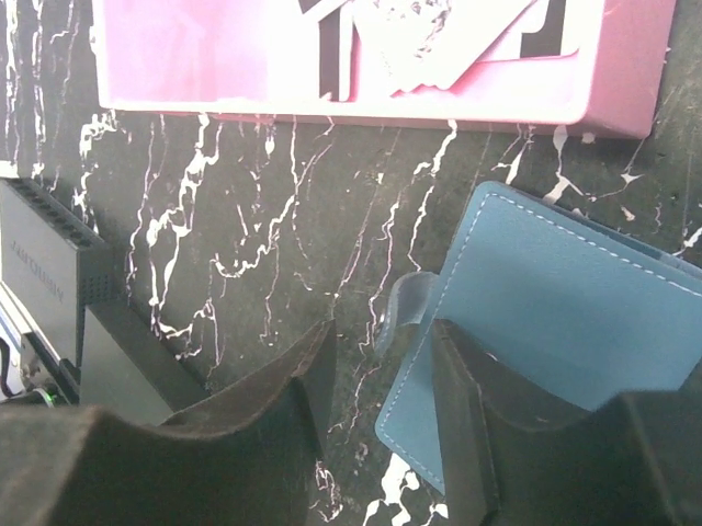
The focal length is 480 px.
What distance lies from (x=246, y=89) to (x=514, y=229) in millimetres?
160

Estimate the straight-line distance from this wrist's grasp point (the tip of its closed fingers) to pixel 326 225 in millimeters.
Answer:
82

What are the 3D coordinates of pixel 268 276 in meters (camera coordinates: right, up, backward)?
(-0.042, -0.007, -0.251)

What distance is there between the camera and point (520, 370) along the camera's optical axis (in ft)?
0.426

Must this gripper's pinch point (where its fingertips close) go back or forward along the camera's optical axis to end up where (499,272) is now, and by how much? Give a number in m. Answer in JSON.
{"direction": "back", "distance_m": 0.020}

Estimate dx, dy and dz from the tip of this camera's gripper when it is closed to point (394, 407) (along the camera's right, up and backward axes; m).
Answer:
(0.005, -0.028, -0.012)

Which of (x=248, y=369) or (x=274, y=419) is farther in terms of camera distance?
(x=248, y=369)

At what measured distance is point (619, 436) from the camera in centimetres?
3.3

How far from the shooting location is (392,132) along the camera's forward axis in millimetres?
188

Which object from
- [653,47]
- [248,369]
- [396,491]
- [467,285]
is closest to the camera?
[653,47]

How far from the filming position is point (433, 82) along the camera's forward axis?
0.165 meters

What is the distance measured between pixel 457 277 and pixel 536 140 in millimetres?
55

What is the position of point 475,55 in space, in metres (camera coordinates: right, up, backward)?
(0.041, 0.068, -0.153)

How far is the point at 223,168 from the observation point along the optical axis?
26.3cm

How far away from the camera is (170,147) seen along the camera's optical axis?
0.962 feet

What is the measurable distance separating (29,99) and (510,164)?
1.433 feet

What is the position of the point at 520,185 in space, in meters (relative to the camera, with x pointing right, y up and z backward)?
(0.057, 0.026, -0.156)

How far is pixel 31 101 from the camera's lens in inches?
16.71

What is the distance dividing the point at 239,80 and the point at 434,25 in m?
0.108

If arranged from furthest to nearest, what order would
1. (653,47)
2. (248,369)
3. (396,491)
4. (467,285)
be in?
(248,369), (396,491), (467,285), (653,47)

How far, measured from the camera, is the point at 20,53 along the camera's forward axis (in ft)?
1.394

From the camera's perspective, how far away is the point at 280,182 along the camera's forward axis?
234mm

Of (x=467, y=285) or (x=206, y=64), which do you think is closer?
(x=467, y=285)

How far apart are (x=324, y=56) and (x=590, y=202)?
12.2cm

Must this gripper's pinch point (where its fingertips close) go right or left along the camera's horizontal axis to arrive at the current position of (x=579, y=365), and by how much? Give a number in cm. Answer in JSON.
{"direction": "right", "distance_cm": 5.0}

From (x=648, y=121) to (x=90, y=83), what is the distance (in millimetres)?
358

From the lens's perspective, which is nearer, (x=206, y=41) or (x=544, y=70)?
(x=544, y=70)
